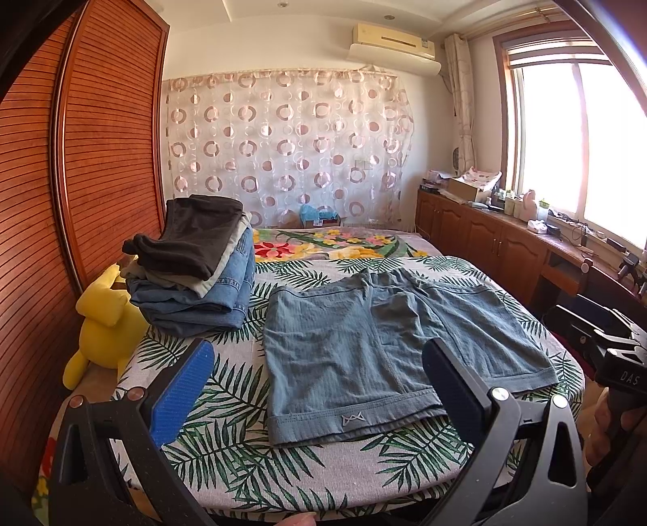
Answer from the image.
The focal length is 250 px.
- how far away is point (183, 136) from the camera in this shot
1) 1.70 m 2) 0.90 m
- 1)
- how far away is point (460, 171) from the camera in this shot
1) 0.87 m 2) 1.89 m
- 2)
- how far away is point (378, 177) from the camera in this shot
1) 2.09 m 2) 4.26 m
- 1)
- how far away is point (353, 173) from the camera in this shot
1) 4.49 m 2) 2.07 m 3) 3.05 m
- 2)
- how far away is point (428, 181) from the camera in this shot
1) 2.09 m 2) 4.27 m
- 1)
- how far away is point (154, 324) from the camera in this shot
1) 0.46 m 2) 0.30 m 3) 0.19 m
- 2)
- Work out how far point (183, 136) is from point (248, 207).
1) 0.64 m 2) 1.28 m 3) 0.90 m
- 3)
